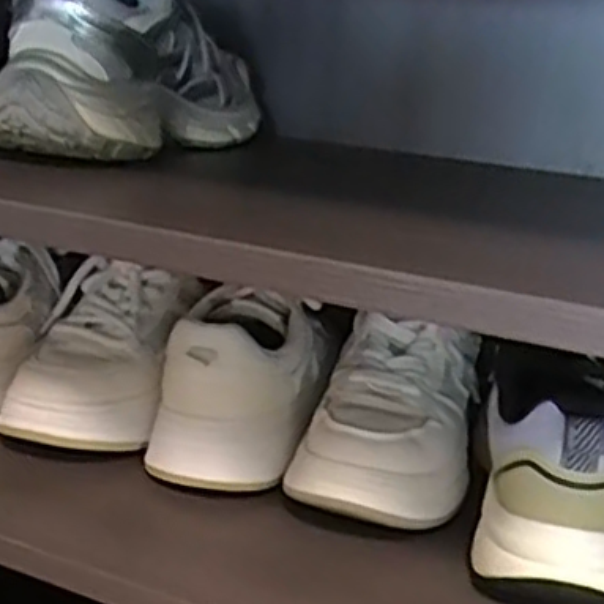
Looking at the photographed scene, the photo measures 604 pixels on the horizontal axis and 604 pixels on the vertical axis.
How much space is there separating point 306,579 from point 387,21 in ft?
1.359

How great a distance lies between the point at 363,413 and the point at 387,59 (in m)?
0.305

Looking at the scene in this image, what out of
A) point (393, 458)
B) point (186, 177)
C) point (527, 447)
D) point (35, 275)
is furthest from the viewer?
point (35, 275)

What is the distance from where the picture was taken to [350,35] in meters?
0.724

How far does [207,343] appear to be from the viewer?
55.2cm

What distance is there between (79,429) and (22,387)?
1.90 inches

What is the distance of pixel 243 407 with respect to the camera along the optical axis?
55.7 cm

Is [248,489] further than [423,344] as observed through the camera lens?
No

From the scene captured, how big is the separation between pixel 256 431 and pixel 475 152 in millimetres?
283

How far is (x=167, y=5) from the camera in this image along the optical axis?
1.915 ft

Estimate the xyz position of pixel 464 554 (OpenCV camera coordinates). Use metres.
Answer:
(0.091, 0.142, 0.520)

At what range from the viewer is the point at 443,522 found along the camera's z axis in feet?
1.777

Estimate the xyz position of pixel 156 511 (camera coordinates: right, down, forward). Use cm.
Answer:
(-9.0, 13.1, 56.5)

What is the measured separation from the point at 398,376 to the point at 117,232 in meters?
0.235

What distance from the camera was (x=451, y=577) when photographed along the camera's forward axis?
509mm

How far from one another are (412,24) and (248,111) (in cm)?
13.6

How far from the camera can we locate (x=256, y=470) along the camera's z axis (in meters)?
0.557

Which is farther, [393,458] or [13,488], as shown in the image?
[13,488]

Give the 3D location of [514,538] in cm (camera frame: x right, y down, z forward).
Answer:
(10.7, 11.9, 46.9)

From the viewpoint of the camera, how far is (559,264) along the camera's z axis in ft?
1.879

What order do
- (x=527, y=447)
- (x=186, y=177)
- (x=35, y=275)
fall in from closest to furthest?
(x=527, y=447), (x=186, y=177), (x=35, y=275)

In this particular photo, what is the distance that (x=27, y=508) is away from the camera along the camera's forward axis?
1.887 ft

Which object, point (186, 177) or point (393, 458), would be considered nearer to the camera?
point (393, 458)
